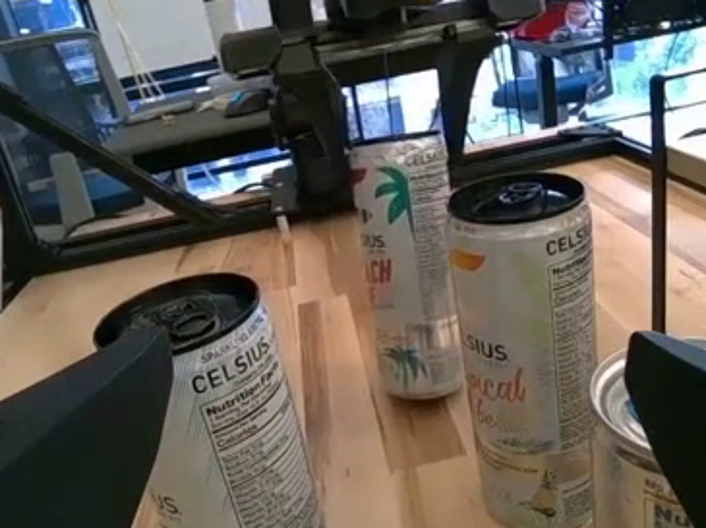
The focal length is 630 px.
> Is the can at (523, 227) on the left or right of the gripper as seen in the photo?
right
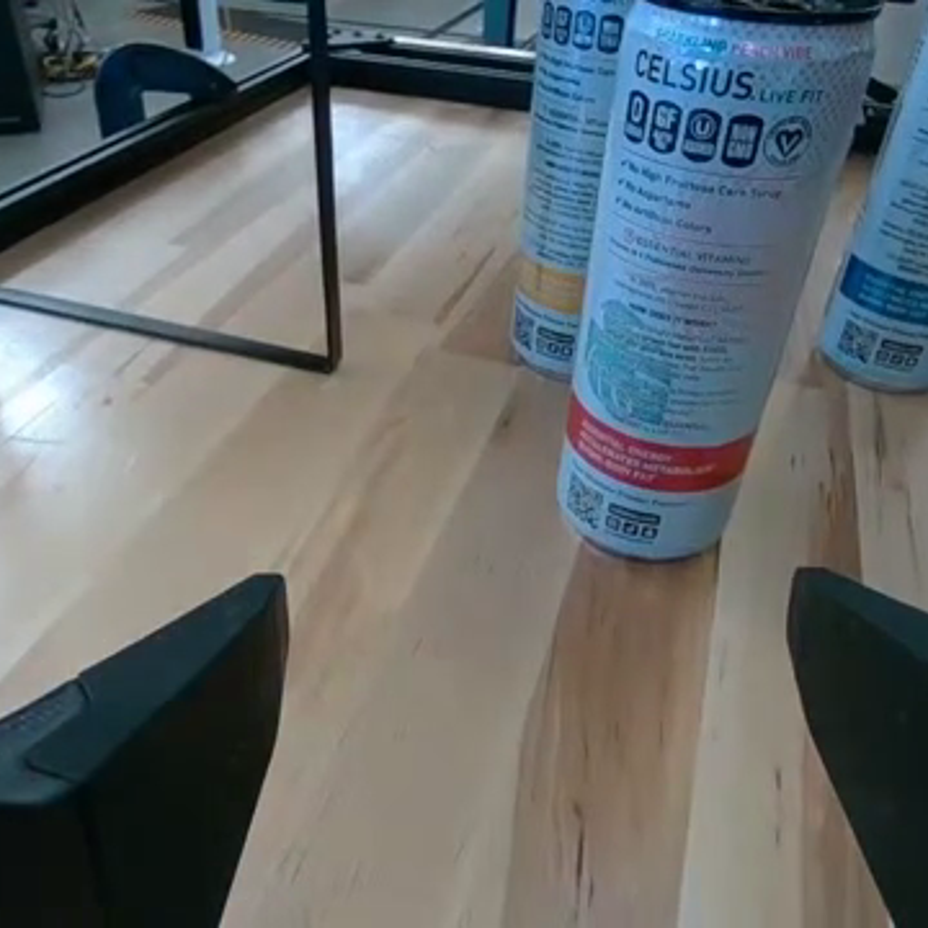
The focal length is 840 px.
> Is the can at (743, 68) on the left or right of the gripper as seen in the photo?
right
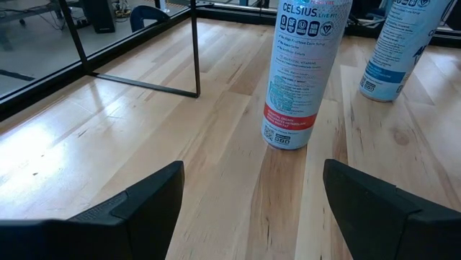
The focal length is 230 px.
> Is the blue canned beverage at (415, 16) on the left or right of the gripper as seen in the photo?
right
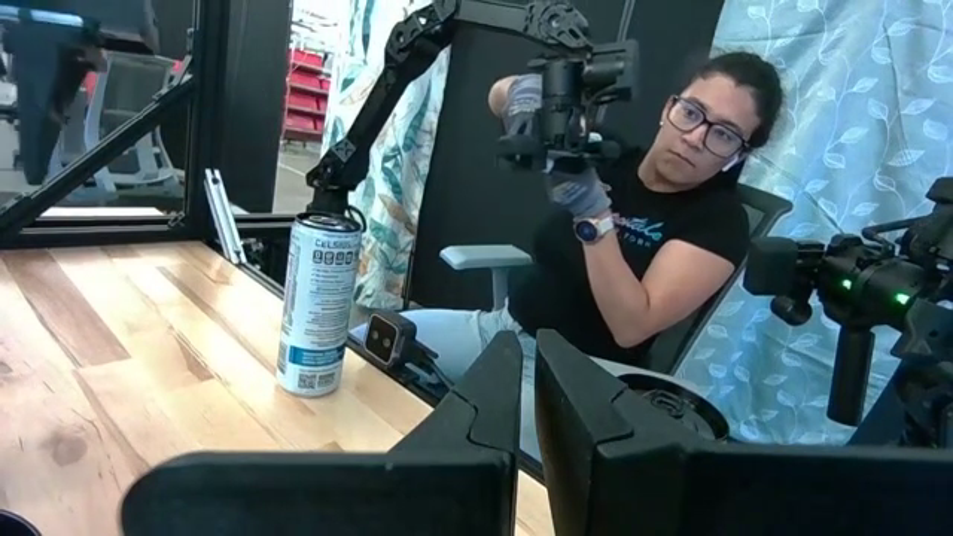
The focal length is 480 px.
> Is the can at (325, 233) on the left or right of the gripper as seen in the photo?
left
